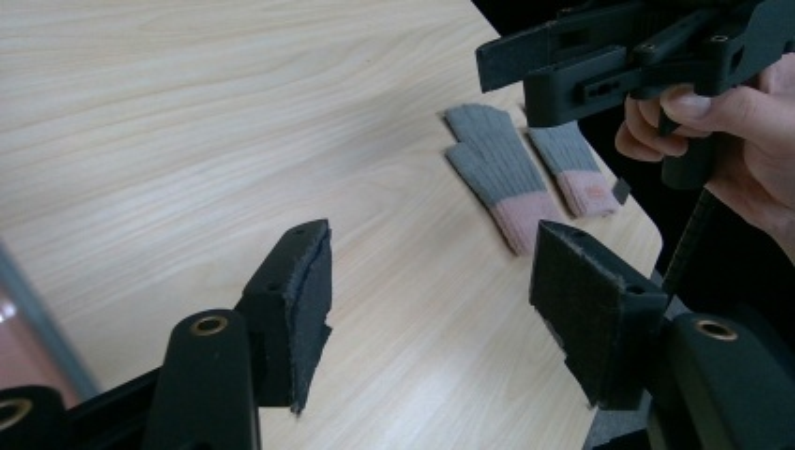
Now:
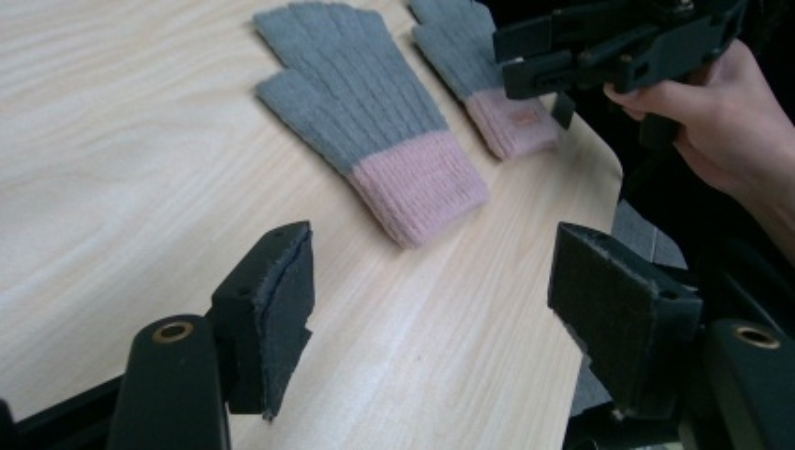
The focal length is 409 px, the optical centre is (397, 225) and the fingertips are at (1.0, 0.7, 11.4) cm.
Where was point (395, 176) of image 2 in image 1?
[519, 212]
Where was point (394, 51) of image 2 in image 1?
[516, 138]
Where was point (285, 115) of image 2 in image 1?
[460, 168]
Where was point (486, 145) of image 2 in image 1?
[567, 206]
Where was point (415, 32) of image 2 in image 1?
[528, 127]
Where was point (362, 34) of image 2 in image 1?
[499, 126]
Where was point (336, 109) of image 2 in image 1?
[487, 169]
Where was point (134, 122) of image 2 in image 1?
[392, 161]
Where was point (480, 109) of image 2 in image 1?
[566, 182]
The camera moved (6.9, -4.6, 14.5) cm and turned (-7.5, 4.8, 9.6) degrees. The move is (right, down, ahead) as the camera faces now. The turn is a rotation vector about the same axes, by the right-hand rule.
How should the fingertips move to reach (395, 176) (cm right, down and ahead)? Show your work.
Match in image 1: (519, 212)
Lens distortion: small
Corrected for the turn = (519, 212) rotated by (7.5, -4.8, -9.6) degrees = (476, 142)
Disparity in x = 476 - 395 = 81 px
Pixels from centre = 476 - 397 = 79 px
Depth = (focal length * move right - pixels from centre * move ahead) / disparity = (409 * 6.9 - 79 * 14.5) / 81 = (2822.1 - 1145.5) / 81 = 1676.6 / 81 = 20.7 cm
Right of the camera = (x - centre x) * depth / focal length = (395 - 397) * 20.7 / 409 = -0.1 cm
Down from the camera = (y - centre y) * depth / focal length = (176 - 225) * 20.7 / 409 = -2.5 cm
From the fingertips = (right, down, depth) - fingertips = (-0.1, -2.5, 20.7) - (1.0, 0.7, 11.4) = (-1.1, -3.2, 9.3) cm
Between the fingers? no
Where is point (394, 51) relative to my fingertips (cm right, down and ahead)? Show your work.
Match in image 1: (516, 138)
Lens distortion: small
Corrected for the turn = (516, 138) rotated by (7.5, -4.8, -9.6) degrees = (463, 66)
Disparity in x = 463 - 394 = 69 px
Pixels from centre = 463 - 397 = 66 px
Depth = (focal length * move right - pixels from centre * move ahead) / disparity = (409 * 6.9 - 66 * 14.5) / 69 = (2822.1 - 957) / 69 = 1865.1 / 69 = 27.0 cm
Right of the camera = (x - centre x) * depth / focal length = (394 - 397) * 27.0 / 409 = -0.2 cm
Down from the camera = (y - centre y) * depth / focal length = (51 - 225) * 27.0 / 409 = -11.5 cm
From the fingertips = (right, down, depth) - fingertips = (-0.2, -11.5, 27.0) - (1.0, 0.7, 11.4) = (-1.2, -12.2, 15.6) cm
Between the fingers? no
